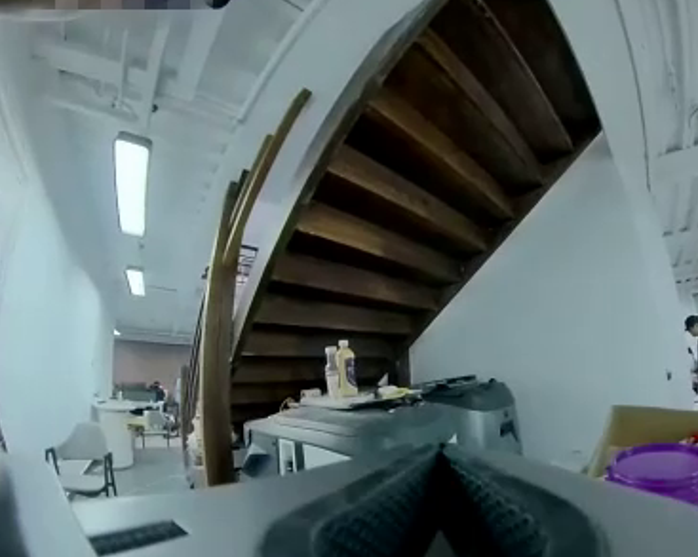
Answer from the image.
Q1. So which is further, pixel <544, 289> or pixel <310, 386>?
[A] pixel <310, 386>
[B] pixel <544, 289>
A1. A

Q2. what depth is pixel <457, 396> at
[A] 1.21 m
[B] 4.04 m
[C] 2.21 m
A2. A

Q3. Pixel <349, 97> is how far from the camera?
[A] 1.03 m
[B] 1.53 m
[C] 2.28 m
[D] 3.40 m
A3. A

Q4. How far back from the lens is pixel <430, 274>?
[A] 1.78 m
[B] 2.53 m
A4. A

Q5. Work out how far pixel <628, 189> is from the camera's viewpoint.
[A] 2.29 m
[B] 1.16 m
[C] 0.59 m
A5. B

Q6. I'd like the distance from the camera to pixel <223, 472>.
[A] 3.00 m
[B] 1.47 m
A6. B

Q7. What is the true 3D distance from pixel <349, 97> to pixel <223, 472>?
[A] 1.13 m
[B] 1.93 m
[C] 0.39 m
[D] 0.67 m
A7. B

